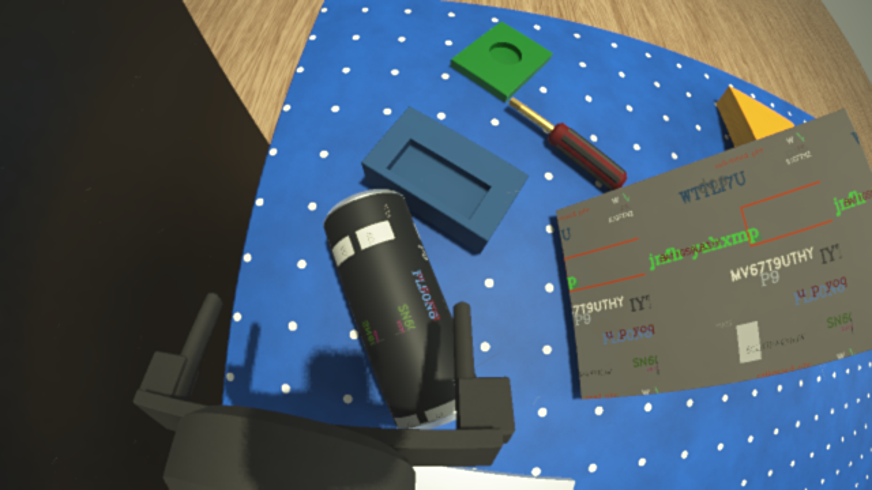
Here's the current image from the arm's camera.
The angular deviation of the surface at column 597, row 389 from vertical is 42°.
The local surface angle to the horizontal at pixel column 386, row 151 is 1°.
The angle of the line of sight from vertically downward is 16°.
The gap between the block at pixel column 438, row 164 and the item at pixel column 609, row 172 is 2 inches.
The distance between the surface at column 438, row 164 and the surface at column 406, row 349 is 5 inches.
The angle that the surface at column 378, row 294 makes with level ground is 17°.
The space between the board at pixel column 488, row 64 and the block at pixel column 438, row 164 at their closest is 3 inches.
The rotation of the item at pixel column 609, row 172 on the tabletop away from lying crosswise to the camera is 39°.
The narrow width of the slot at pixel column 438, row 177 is 1 inch.
